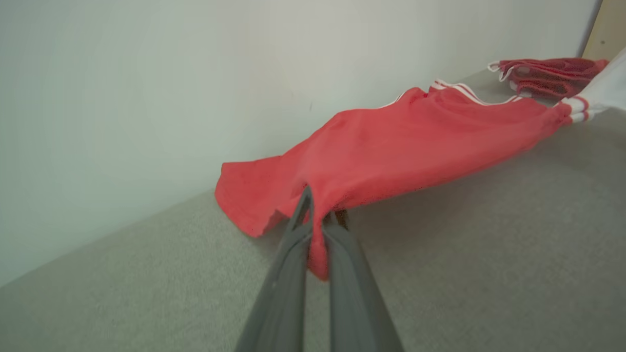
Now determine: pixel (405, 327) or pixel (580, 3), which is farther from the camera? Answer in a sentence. Measured from the camera, the farther of pixel (405, 327) and pixel (580, 3) is pixel (580, 3).
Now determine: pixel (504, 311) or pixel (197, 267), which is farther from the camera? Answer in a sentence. Measured from the camera, the farther of pixel (504, 311) and pixel (197, 267) is pixel (197, 267).
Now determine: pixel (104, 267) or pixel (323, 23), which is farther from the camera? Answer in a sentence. Measured from the camera, the farther of pixel (104, 267) and pixel (323, 23) is pixel (323, 23).
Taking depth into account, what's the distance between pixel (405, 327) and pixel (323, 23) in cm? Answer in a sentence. Taking depth into account, pixel (405, 327) and pixel (323, 23) are 50.4 centimeters apart.
